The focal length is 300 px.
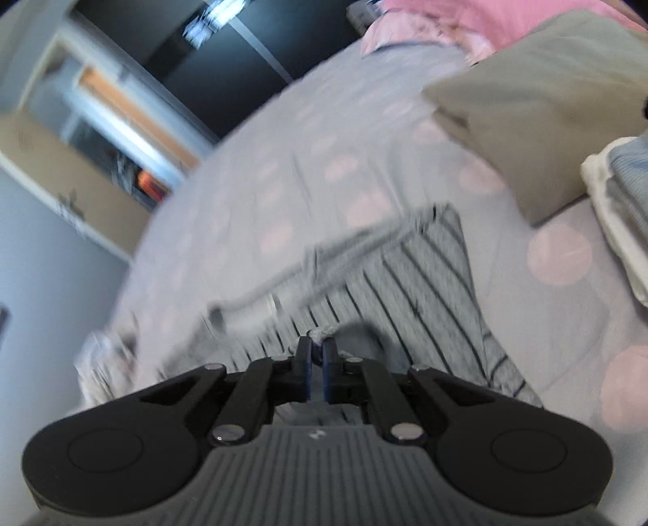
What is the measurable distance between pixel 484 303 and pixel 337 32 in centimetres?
212.6

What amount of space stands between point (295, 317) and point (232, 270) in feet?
0.741

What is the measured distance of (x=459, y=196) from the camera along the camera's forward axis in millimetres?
323

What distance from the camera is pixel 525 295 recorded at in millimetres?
225

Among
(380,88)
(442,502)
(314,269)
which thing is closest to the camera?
(442,502)

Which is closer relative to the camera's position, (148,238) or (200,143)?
(148,238)

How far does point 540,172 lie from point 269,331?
1.195ft

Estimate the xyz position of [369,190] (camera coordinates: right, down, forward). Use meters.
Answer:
(0.071, -0.121, 0.427)

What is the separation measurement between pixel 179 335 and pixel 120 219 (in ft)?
6.633

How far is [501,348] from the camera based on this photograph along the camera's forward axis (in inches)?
8.51

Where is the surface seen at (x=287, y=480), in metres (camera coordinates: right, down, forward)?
(-0.006, 0.037, 0.044)

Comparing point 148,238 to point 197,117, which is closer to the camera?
point 148,238

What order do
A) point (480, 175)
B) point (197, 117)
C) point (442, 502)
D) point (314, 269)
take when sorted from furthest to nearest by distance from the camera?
point (197, 117) > point (314, 269) > point (480, 175) > point (442, 502)

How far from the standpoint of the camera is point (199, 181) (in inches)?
44.12

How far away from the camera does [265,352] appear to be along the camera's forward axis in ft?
1.191

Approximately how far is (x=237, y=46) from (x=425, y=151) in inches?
77.75

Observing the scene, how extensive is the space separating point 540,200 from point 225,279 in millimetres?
505

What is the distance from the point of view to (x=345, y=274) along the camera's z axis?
35.6 centimetres

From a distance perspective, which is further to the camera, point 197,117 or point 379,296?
point 197,117

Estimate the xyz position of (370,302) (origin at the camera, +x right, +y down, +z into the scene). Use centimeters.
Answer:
(5.2, 3.1, 31.5)

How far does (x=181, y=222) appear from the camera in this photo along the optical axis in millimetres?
955

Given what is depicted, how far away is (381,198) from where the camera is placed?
400mm

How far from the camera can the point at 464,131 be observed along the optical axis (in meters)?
0.325
